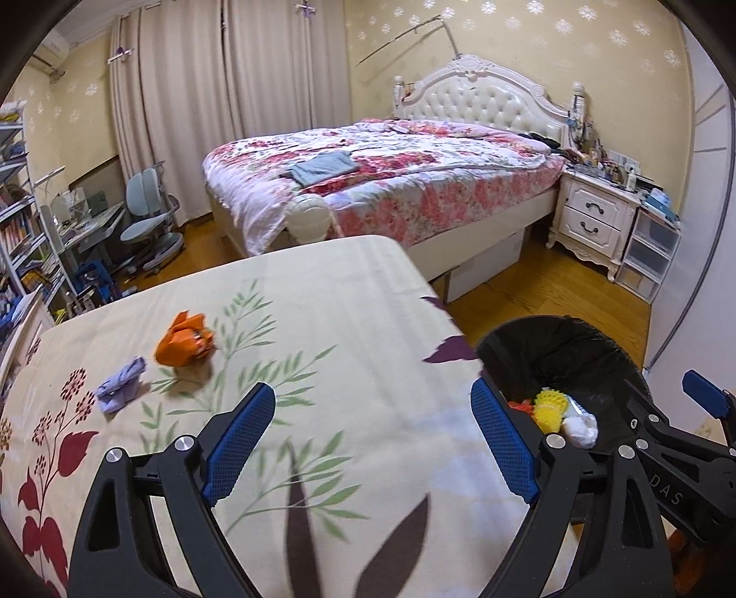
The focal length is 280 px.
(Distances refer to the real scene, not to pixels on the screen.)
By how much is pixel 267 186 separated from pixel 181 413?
592mm

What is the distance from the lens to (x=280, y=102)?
2164 millimetres

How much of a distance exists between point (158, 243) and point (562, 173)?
3.027 m

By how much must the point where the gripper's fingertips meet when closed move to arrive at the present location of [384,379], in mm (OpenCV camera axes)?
(11, 16, 70)

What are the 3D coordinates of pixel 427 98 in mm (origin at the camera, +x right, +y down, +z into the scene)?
(537, -1952, 2051)

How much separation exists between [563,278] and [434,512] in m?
1.617

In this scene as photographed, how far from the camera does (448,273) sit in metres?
1.081

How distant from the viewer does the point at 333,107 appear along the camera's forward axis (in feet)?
8.272

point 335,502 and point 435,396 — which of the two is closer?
point 335,502

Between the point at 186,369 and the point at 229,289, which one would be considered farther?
the point at 229,289

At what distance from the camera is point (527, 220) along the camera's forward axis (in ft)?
4.097

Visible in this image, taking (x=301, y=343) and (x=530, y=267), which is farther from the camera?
(x=530, y=267)

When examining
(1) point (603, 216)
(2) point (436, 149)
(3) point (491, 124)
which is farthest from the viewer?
(3) point (491, 124)

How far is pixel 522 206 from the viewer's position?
1132 millimetres

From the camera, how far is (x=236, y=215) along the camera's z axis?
2.126 feet

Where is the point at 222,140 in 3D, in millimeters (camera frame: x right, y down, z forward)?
(-1386, -1587, 2048)

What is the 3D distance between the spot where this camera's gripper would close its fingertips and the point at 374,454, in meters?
0.060

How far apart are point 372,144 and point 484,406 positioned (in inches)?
47.07

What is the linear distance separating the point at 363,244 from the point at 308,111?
2.908 m

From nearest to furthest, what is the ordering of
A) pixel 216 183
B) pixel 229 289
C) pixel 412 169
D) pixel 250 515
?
pixel 250 515 → pixel 229 289 → pixel 412 169 → pixel 216 183

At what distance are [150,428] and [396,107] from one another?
3157 mm

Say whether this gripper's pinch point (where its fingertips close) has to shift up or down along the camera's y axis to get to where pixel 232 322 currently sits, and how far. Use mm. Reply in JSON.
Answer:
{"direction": "up", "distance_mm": 21}

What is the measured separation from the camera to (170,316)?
271mm

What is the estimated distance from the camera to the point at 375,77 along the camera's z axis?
2.406 metres

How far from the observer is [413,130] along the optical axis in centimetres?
159.3

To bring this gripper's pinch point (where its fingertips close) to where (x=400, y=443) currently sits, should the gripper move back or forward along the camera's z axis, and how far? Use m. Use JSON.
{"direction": "forward", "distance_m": 0.031}

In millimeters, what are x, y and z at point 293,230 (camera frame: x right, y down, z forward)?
(-149, -155, 528)
